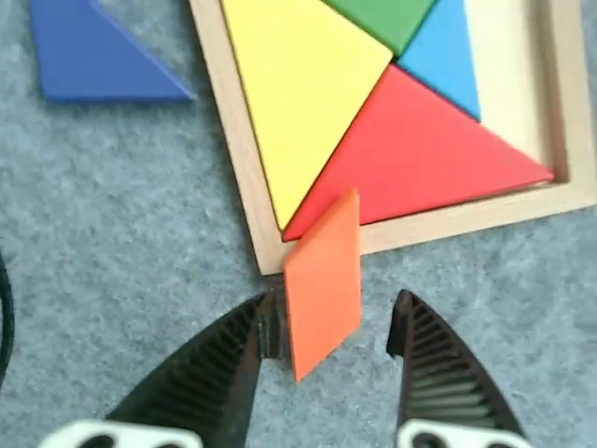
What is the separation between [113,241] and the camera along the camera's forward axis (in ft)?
0.49

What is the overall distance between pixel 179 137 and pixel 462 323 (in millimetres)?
123

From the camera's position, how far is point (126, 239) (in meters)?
0.15

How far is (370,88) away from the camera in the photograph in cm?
13.4

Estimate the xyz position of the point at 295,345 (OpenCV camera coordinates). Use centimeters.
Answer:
(-0.5, 4.0, 14.0)

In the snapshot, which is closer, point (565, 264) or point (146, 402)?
point (146, 402)

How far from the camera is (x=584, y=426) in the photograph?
0.17 meters

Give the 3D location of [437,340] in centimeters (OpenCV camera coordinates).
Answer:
(3.1, 2.8, 10.2)

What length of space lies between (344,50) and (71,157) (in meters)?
0.10

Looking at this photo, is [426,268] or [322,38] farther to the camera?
[426,268]

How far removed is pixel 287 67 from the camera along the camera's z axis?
132 millimetres

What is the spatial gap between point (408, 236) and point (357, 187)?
2.5 centimetres

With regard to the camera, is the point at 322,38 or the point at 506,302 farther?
the point at 506,302

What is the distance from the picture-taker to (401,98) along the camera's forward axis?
0.14 m

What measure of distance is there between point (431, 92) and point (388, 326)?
0.08 meters

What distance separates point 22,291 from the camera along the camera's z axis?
0.491 feet

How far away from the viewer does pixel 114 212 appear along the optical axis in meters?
0.15
